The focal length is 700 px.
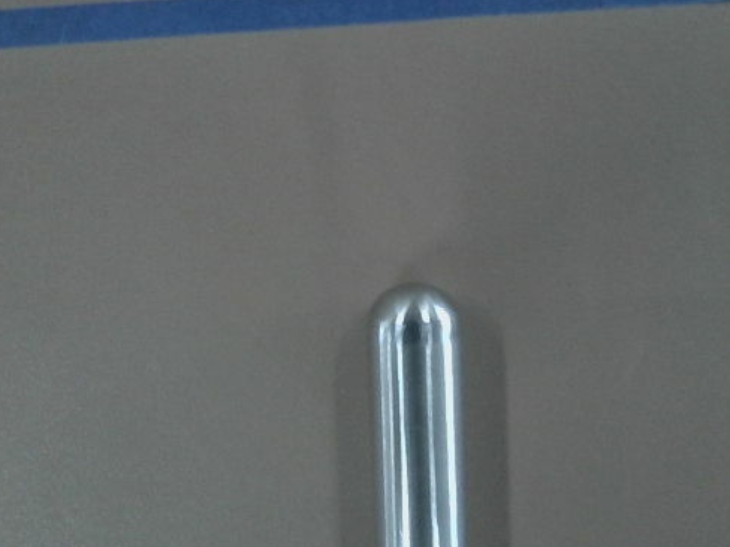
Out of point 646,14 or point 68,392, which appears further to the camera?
point 68,392

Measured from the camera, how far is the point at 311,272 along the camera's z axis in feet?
0.631

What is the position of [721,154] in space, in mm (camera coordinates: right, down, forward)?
(94, -31, 184)

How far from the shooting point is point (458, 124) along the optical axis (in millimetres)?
185

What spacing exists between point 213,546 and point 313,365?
64 millimetres

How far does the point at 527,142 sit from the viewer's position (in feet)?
0.609

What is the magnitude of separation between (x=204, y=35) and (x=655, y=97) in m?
0.120

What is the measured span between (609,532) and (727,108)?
12.3 centimetres

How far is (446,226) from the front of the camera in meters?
0.189

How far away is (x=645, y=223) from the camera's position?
7.39 inches

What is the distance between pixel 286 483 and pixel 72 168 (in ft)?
0.352

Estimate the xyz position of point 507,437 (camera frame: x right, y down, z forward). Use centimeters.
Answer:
(4.1, 4.7, 19.8)

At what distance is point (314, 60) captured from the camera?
18.4cm

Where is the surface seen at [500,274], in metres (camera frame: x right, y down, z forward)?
(0.037, 0.000, 0.191)

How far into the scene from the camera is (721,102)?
0.599ft

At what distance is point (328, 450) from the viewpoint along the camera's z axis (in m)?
0.200

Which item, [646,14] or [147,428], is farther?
[147,428]

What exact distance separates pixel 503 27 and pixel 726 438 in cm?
13.0

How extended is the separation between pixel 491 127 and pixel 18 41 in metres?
0.128

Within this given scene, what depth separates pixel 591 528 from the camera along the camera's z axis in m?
0.201
